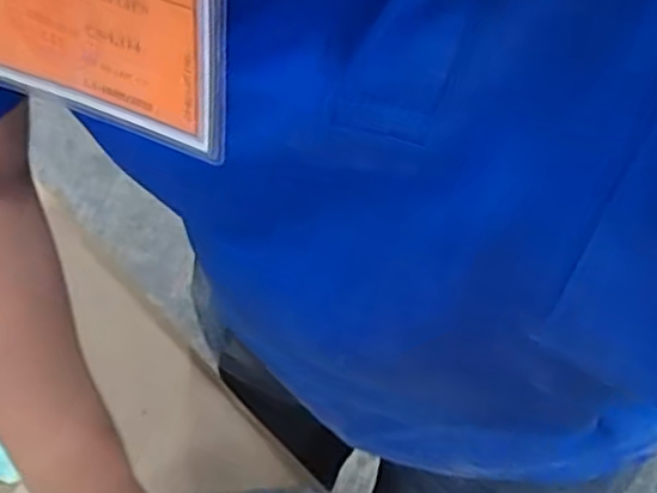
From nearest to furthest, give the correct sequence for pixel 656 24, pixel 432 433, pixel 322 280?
1. pixel 656 24
2. pixel 322 280
3. pixel 432 433

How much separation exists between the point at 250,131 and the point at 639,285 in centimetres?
11.0

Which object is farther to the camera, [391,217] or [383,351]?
[383,351]

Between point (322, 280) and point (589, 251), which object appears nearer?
point (589, 251)

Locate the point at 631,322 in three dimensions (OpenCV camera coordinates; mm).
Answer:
(74, 18, 194)

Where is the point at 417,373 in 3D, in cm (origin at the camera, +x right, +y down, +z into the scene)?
(3.4, 5.0, 30.4)

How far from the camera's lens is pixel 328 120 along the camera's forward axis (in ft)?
0.679

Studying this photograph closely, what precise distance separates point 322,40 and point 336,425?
306mm

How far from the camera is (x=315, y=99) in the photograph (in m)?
0.204

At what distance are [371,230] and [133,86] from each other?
8.5 centimetres

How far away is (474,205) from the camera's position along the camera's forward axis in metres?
0.202

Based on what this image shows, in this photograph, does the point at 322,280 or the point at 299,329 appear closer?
the point at 322,280

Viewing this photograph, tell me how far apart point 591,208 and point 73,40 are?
0.153 m

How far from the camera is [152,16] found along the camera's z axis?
19.8cm

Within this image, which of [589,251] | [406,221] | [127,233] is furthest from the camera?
[127,233]

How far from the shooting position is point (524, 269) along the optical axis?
0.206 m

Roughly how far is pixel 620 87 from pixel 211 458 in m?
0.520

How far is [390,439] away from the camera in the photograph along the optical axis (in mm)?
425

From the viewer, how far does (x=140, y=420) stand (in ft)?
1.975

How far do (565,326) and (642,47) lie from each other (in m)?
0.085

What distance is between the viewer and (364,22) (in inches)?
7.17

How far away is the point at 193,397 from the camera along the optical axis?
0.626 m

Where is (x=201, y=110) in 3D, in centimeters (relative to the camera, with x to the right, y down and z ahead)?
(-3.7, -4.0, 21.3)
